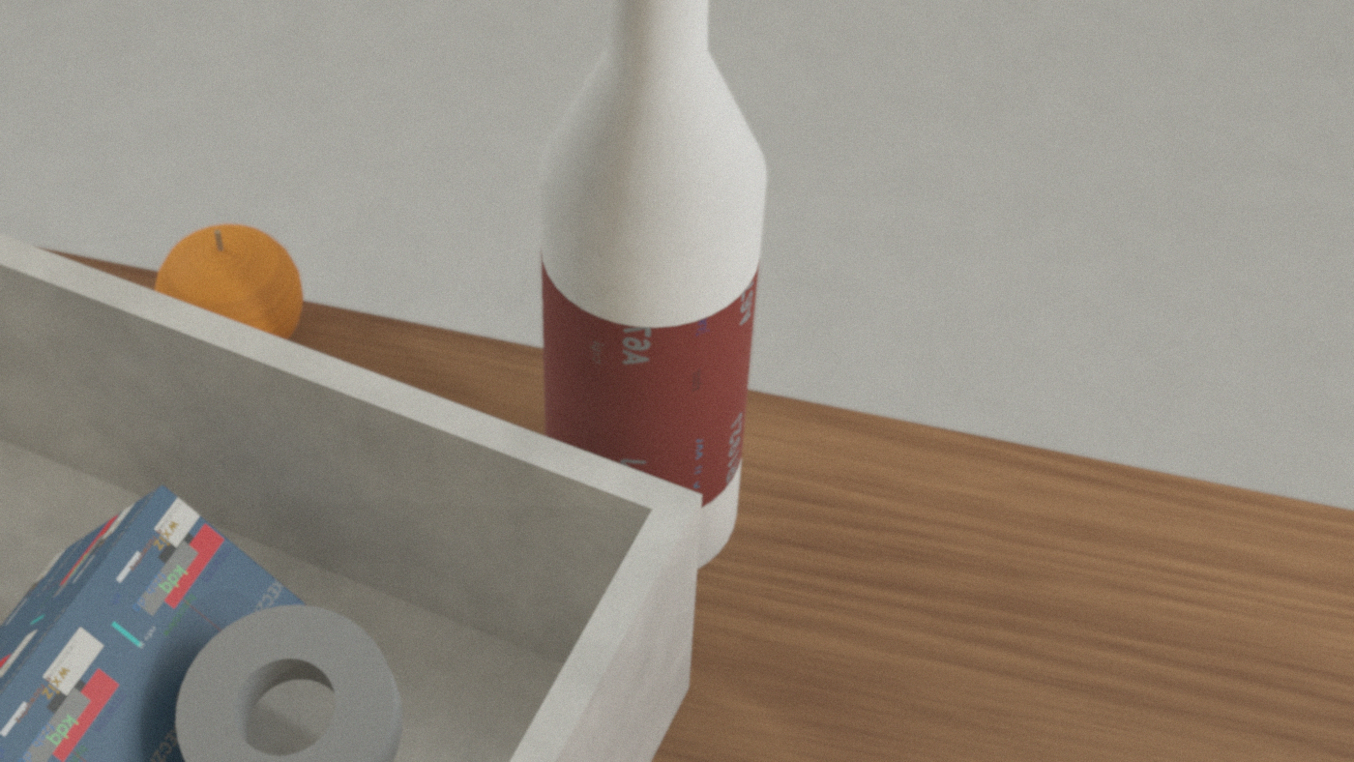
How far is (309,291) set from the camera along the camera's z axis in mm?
2178

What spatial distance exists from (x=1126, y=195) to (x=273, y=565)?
164.3cm

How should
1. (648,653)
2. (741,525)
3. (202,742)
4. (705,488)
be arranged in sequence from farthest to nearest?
(741,525) > (705,488) > (648,653) > (202,742)

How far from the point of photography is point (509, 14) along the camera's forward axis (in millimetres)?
2468

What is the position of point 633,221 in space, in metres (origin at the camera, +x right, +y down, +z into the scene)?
(-0.014, -0.051, 0.679)

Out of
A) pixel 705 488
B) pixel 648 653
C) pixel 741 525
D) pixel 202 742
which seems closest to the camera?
pixel 202 742

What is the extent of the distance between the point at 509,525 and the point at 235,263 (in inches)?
7.47

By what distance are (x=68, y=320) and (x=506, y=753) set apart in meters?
0.224

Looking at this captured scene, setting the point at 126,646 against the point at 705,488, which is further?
the point at 705,488

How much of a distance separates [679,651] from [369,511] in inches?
4.92

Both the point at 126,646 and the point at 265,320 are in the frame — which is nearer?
the point at 126,646

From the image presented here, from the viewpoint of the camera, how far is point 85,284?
0.755 m

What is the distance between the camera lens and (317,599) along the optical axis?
0.812m

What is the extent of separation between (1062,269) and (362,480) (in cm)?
156.7

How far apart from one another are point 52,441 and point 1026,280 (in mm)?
1517

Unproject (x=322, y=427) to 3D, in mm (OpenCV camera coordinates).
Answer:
(-125, 17, 749)

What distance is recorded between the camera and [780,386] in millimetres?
2116

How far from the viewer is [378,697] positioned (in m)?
0.665

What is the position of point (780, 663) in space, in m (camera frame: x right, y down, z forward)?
(0.039, 0.107, 0.803)

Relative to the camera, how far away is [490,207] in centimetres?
226.5

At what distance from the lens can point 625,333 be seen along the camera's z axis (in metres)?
0.714

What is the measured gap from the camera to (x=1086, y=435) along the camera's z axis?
208.8 centimetres
